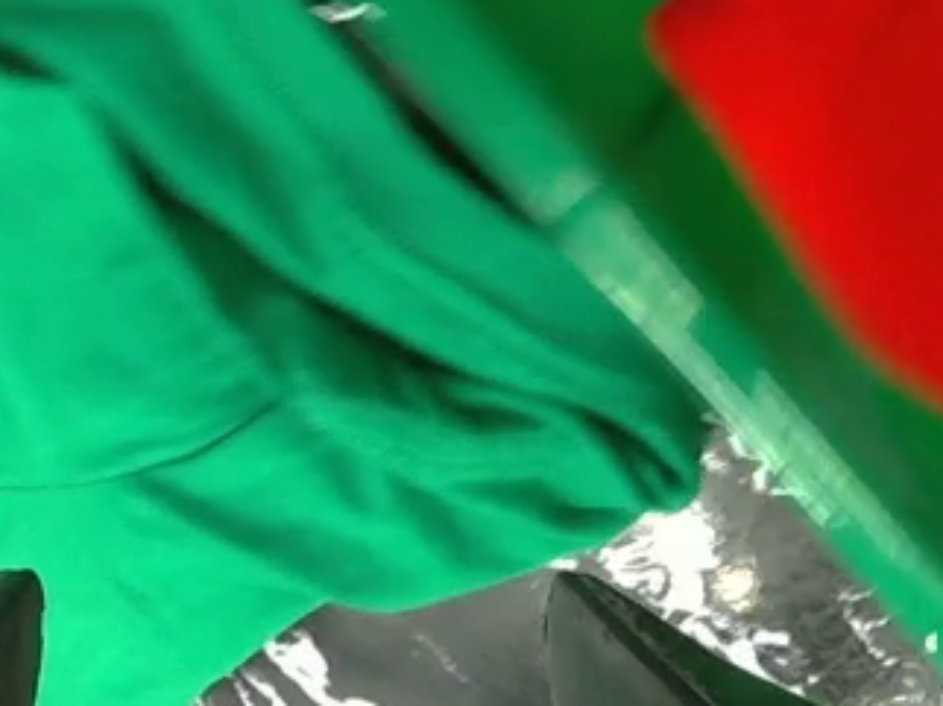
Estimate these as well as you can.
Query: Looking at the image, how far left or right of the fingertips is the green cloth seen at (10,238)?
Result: left 7.7 centimeters
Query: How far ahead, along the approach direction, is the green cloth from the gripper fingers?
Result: 16.1 centimeters
